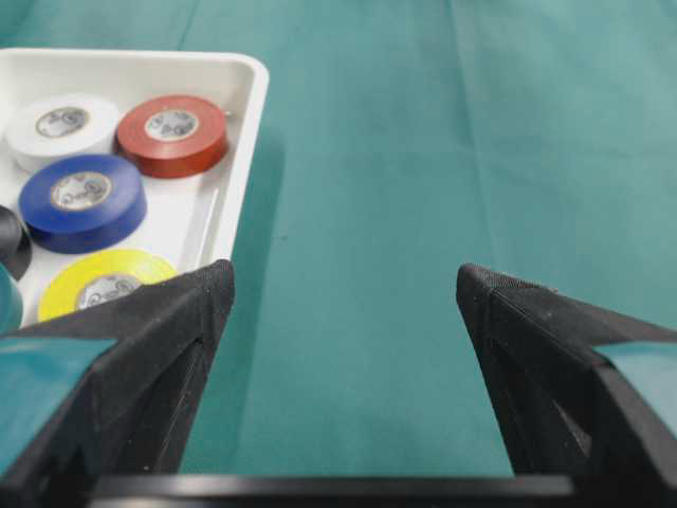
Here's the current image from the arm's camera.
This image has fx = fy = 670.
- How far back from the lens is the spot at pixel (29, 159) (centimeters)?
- Approx. 45.1 centimeters
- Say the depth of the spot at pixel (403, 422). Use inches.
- Approx. 13.1 inches
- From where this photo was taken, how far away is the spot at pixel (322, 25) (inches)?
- Approx. 24.4 inches
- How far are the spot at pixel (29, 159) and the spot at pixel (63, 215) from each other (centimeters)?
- Approx. 7.1 centimeters
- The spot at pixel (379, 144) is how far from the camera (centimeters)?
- Approx. 49.2 centimeters
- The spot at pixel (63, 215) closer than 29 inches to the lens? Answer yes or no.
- Yes
